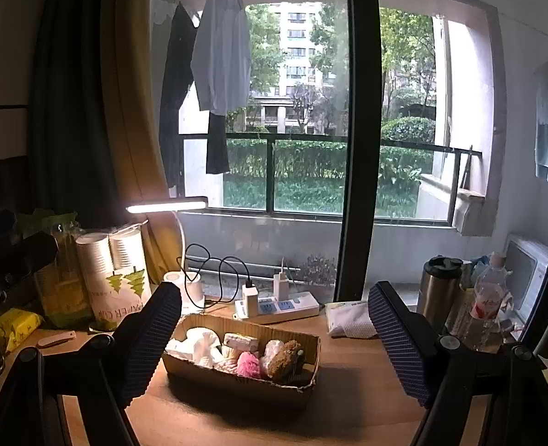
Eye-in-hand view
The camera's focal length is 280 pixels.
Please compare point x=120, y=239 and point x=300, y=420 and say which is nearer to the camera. point x=300, y=420
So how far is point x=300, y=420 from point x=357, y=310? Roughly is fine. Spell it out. twelve inches
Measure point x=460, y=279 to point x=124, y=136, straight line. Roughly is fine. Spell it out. thirty-one inches
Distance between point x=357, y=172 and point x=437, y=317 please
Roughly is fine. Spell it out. fifteen inches
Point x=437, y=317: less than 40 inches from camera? yes
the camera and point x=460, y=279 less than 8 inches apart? no
